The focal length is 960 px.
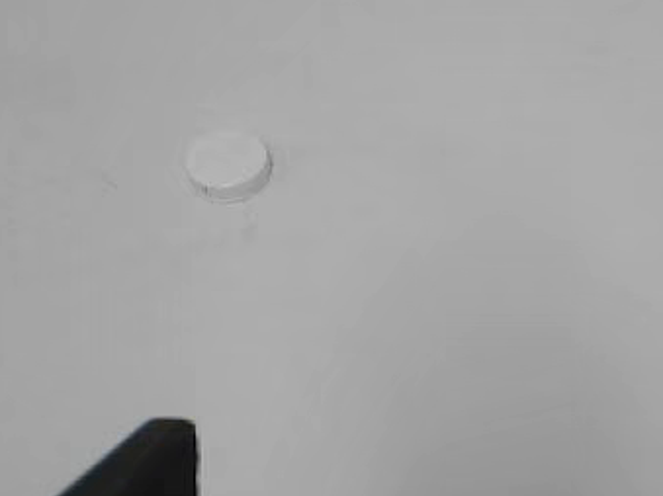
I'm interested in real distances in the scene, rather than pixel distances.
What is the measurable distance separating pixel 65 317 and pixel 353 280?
0.124m

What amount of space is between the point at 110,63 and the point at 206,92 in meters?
0.056

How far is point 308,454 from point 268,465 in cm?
1.6

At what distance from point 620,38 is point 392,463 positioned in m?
0.281

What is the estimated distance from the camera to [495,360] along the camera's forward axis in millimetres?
400

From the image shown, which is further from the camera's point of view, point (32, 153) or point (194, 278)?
point (32, 153)

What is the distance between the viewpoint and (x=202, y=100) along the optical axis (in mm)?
510

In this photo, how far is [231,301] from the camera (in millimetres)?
430

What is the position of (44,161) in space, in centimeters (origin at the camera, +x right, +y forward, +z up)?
(-13.8, 49.1, 4.2)

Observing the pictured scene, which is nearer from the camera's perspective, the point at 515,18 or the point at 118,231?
the point at 118,231

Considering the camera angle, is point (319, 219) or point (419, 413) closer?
point (419, 413)

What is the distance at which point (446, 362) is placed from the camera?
1.318 ft

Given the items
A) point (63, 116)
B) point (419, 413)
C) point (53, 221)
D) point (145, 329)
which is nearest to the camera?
point (419, 413)

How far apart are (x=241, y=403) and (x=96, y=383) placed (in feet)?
0.199

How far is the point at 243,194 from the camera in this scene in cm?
47.0

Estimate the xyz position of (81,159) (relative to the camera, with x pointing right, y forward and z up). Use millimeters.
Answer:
(-120, 490, 43)

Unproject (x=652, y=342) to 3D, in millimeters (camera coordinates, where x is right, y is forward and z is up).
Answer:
(137, 398, -41)

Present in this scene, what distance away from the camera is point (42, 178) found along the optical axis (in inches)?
19.04

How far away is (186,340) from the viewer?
419 millimetres

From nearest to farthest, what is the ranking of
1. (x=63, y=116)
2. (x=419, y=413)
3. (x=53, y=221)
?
(x=419, y=413)
(x=53, y=221)
(x=63, y=116)

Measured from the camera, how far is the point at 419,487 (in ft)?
1.206

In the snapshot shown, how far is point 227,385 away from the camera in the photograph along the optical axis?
0.404 m

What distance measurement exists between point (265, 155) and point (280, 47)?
0.082 meters
